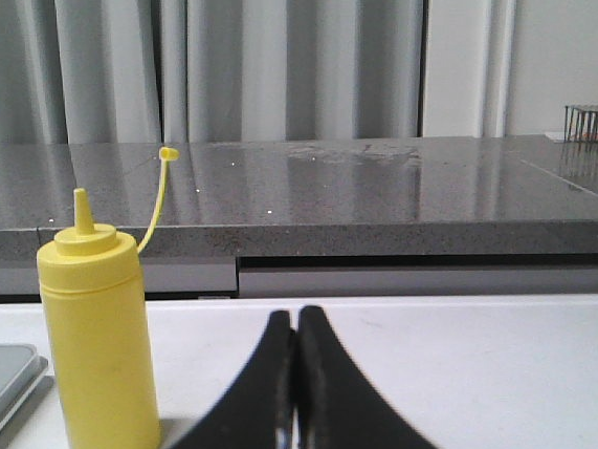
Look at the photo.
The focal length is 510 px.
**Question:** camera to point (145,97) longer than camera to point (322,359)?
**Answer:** yes

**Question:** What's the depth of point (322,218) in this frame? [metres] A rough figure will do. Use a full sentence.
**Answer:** In camera coordinates, point (322,218) has a depth of 0.61 metres.

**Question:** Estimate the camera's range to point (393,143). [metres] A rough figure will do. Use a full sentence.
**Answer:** The distance from the camera to point (393,143) is 1.10 metres.

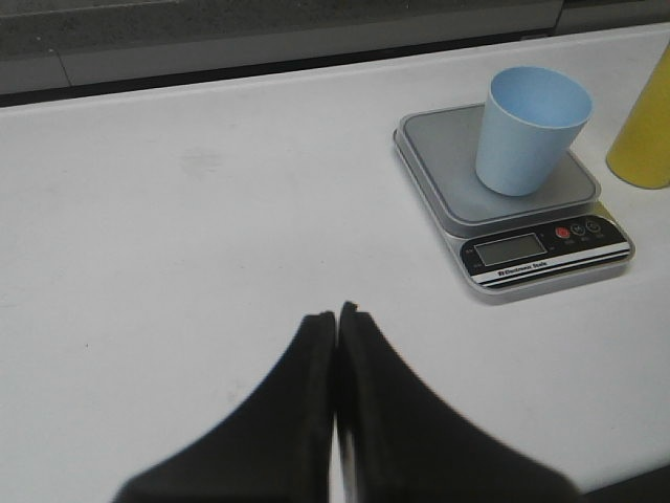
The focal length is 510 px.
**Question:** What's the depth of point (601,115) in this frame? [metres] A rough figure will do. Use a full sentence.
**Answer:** In camera coordinates, point (601,115) has a depth of 0.57 metres.

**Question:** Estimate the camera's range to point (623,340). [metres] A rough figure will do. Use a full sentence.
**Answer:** The distance from the camera to point (623,340) is 0.39 metres.

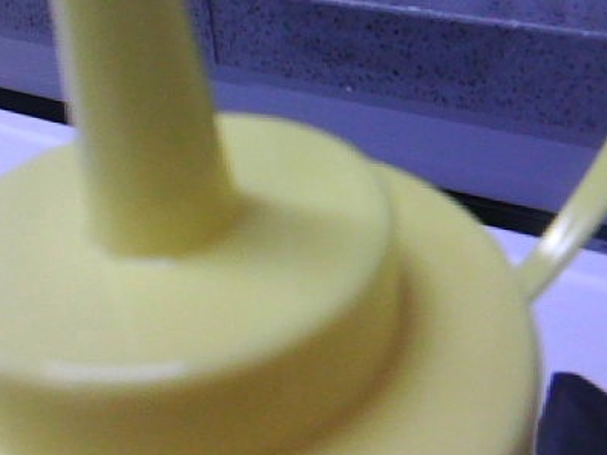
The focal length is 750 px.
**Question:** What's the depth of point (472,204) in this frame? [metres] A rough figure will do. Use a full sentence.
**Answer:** In camera coordinates, point (472,204) has a depth of 0.36 metres.

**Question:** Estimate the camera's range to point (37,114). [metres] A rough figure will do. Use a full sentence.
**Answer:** The distance from the camera to point (37,114) is 0.46 metres.

